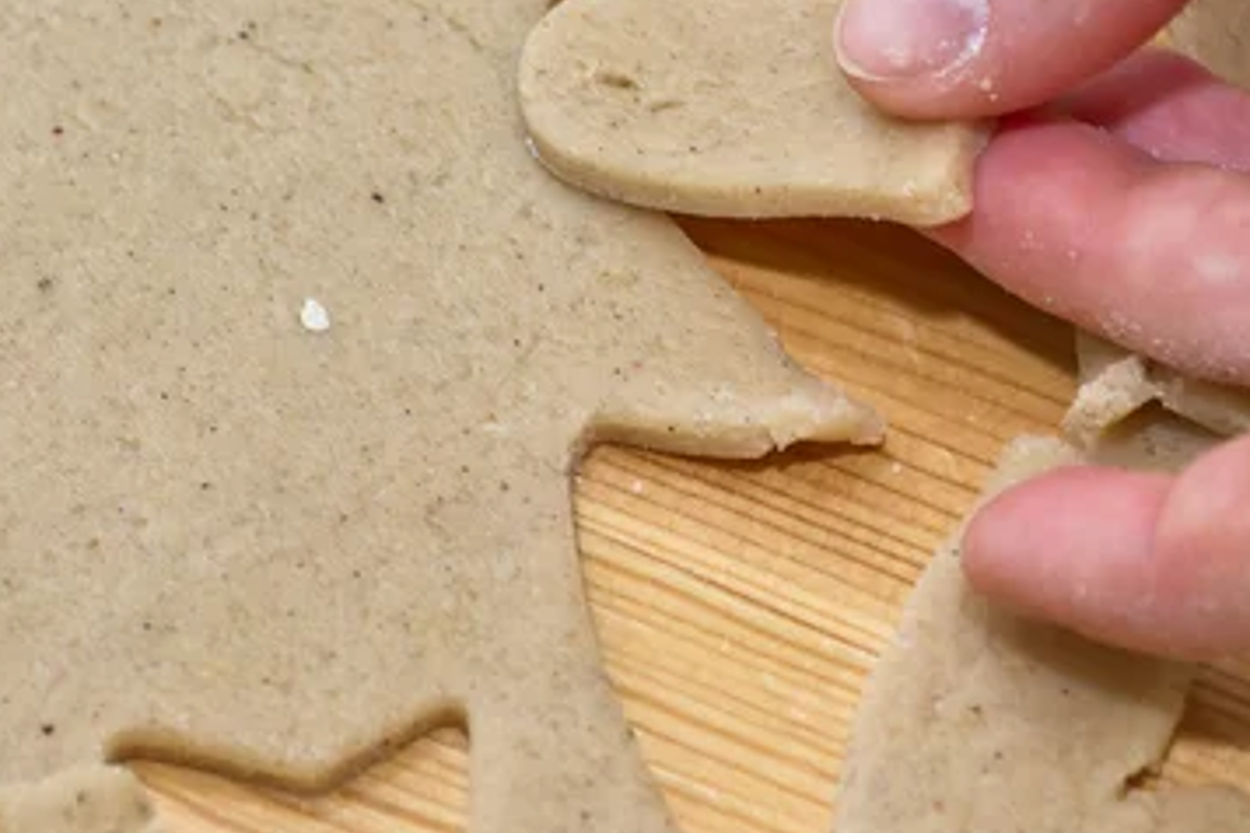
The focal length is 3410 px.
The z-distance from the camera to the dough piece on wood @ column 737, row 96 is 330 millimetres.
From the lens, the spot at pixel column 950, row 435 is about 331 millimetres away.
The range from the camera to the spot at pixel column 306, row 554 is 311 millimetres.
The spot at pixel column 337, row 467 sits 315 millimetres from the camera.
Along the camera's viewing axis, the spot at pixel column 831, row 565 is 323 millimetres out.
